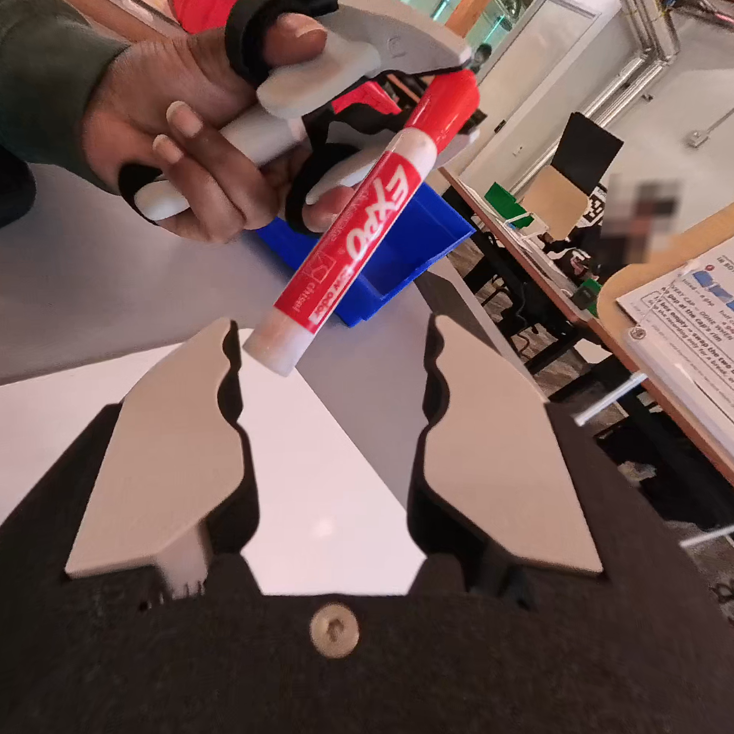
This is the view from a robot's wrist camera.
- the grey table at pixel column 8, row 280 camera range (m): 0.20
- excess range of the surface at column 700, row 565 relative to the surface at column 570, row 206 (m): 0.93
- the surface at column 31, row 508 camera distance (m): 0.06
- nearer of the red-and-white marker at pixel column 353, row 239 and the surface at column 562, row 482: surface at column 562, row 482
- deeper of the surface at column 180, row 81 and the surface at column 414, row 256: surface at column 414, row 256
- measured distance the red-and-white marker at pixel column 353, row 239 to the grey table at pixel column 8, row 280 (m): 0.20
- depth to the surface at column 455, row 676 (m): 0.05
